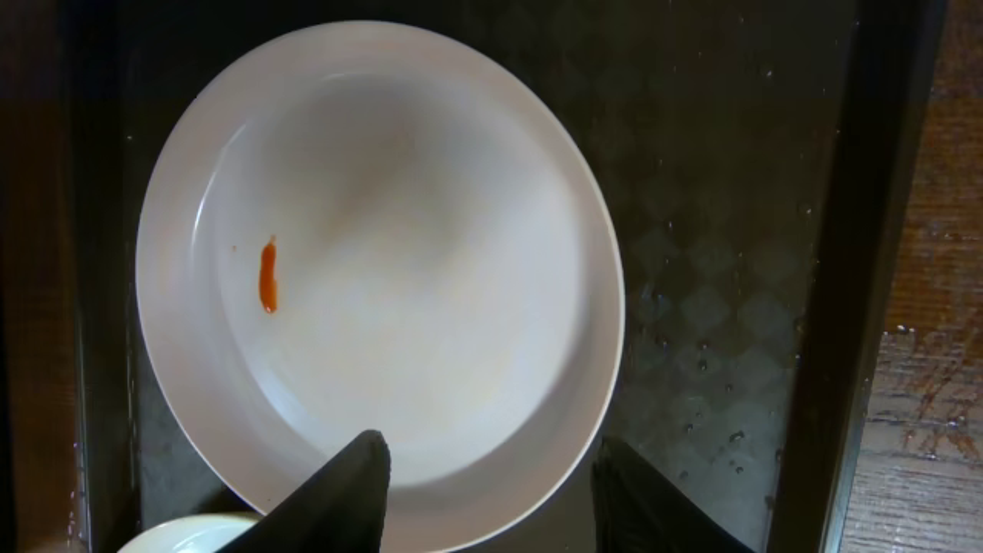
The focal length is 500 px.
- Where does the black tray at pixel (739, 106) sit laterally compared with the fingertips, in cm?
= right 8.0
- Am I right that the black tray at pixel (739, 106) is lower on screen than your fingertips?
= no
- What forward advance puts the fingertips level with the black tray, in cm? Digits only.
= 9.4
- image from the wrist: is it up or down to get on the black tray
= up
